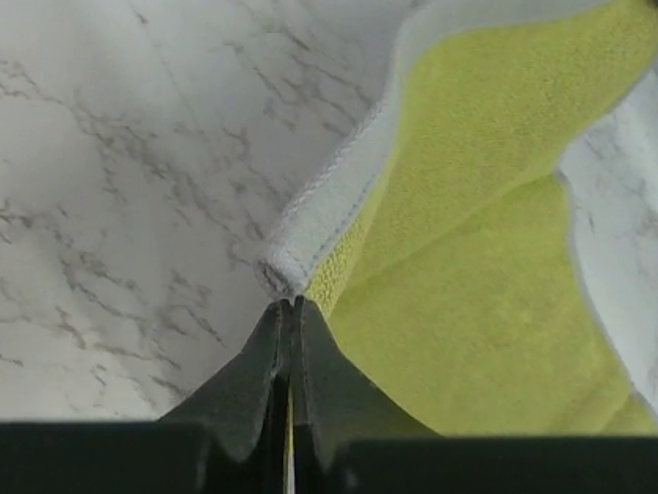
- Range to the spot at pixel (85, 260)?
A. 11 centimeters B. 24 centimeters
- B
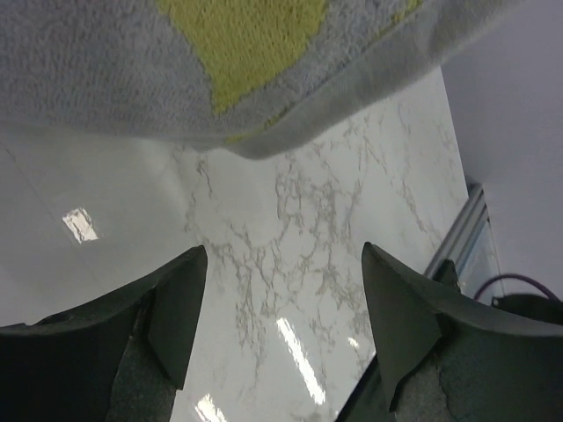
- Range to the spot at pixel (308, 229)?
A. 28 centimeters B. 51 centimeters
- A
